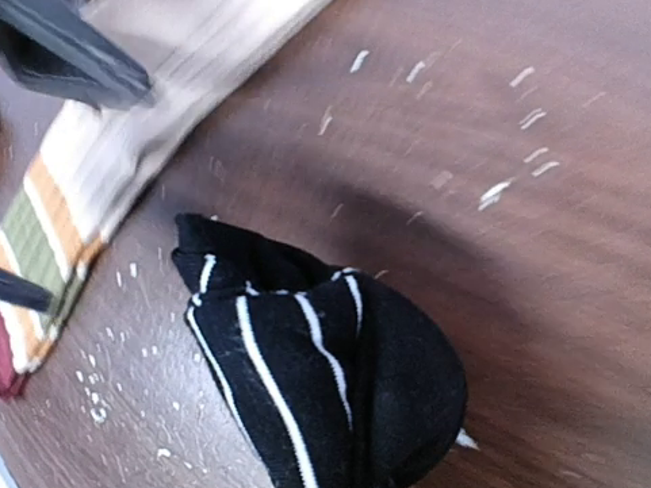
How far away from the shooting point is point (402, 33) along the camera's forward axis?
147 mm

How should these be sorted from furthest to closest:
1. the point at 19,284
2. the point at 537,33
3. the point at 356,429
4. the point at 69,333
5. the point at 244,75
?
the point at 69,333, the point at 244,75, the point at 537,33, the point at 19,284, the point at 356,429

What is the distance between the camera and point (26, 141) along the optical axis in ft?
0.84

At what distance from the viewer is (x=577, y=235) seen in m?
0.11

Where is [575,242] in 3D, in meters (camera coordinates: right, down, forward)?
(0.068, 0.000, 0.112)

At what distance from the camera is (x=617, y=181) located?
10.9 cm

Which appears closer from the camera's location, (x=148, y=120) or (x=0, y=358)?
(x=148, y=120)

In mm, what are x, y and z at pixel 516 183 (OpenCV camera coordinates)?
(54, -17, 122)

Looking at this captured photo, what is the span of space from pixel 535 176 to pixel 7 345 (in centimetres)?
25.9

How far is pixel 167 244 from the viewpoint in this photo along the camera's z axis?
17.5 centimetres

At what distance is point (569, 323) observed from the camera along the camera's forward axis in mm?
109

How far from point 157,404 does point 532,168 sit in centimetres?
15.6

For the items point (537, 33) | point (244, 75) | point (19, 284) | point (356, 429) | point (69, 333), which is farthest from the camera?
point (69, 333)

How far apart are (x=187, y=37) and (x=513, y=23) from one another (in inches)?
5.05

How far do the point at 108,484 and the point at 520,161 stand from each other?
0.21 m

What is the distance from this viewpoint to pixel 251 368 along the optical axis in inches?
3.08

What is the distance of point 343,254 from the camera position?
0.463 feet

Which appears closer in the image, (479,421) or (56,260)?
(479,421)

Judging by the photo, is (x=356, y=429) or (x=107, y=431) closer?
(x=356, y=429)

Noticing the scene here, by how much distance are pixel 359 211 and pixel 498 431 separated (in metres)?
0.08

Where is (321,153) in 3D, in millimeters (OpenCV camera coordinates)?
(-1, -30, 152)

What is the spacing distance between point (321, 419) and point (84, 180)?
0.17 metres

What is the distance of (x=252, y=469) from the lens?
14.1cm
